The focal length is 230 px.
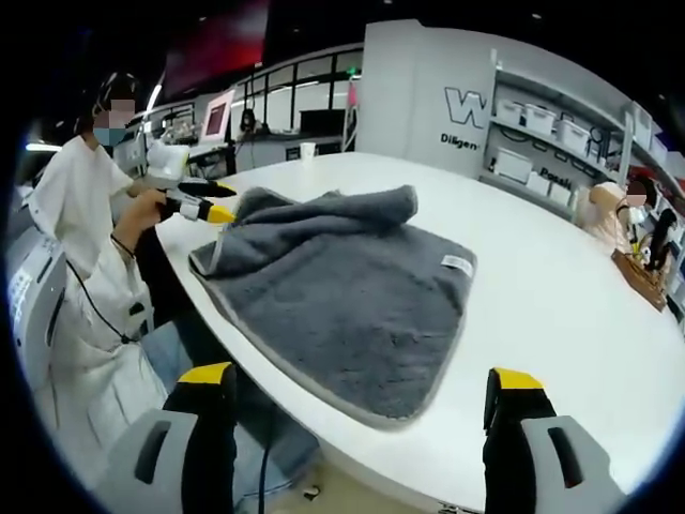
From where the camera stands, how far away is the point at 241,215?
35.4cm

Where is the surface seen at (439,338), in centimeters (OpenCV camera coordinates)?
(8.6, 7.4, 20.7)

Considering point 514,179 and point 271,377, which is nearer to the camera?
point 271,377

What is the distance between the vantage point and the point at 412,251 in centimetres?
34.1

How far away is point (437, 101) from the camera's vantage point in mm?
2064

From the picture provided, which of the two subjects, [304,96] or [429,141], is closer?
[429,141]

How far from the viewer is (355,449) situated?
12.5 cm

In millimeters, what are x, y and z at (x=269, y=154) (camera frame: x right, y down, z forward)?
(-959, -1251, 2198)

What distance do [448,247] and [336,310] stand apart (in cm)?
23.2

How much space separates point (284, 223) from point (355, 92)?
2.883m

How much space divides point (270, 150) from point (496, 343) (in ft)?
8.638

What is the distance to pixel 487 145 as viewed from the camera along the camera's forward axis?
200.9 cm

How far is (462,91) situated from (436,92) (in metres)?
0.338

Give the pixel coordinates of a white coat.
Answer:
(91, 267)

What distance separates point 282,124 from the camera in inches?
153.96

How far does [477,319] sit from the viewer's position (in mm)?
237

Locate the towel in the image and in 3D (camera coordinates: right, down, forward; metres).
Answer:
(343, 284), at (-0.013, 0.022, 0.268)

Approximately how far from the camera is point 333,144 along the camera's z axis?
104.14 inches

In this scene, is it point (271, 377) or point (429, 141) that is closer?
point (271, 377)
